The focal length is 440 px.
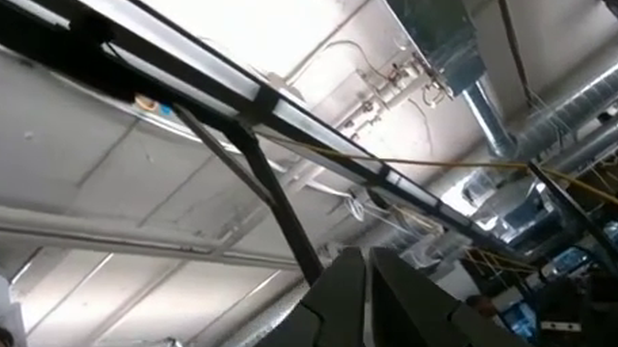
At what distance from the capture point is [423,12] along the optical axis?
8.154 ft

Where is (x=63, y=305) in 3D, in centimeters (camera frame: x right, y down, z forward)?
(-199.4, 107.5, 362.9)

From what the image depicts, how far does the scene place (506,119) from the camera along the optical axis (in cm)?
483.8

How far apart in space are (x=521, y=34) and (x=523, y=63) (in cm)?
41.9

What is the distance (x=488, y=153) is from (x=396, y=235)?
145.8 cm

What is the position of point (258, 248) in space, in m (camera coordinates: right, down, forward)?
(-0.475, 0.712, 4.186)

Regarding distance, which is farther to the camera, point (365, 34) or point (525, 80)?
point (525, 80)

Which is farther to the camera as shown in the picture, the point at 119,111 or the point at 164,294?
the point at 164,294

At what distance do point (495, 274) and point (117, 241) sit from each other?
496.3 cm

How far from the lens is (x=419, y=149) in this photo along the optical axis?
4292mm

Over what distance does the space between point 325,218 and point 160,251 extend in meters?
1.743

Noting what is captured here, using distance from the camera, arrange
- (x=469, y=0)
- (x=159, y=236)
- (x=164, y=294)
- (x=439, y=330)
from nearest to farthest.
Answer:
(x=439, y=330) → (x=469, y=0) → (x=159, y=236) → (x=164, y=294)

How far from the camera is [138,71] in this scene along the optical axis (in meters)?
0.830

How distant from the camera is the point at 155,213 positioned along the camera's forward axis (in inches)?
130.13

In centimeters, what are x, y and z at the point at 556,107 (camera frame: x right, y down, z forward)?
(265.1, -70.4, 462.8)

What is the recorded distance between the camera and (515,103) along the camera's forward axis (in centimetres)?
460.3

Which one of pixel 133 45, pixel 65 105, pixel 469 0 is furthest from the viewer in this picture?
pixel 469 0

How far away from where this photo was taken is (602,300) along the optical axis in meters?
0.566

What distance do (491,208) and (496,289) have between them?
4.230 ft

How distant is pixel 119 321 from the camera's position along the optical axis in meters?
4.150

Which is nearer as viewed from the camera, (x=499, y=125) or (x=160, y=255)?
(x=160, y=255)

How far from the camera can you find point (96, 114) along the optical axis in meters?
2.516

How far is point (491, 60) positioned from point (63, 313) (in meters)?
4.248
